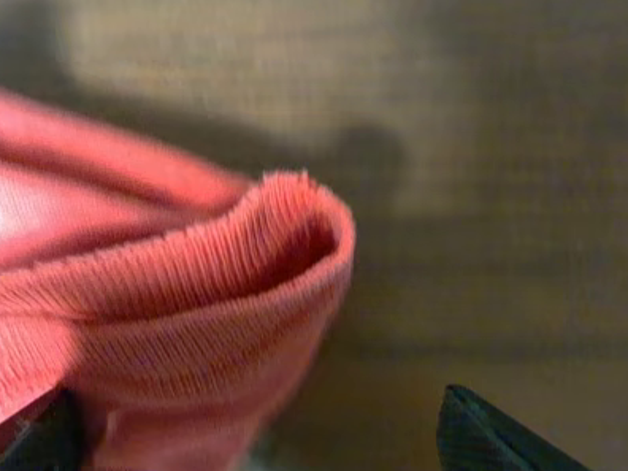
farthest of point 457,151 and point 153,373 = point 457,151
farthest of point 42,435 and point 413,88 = point 413,88
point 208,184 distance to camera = 11.3 centimeters
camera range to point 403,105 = 11.9 centimeters
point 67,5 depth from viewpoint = 12.4 centimeters
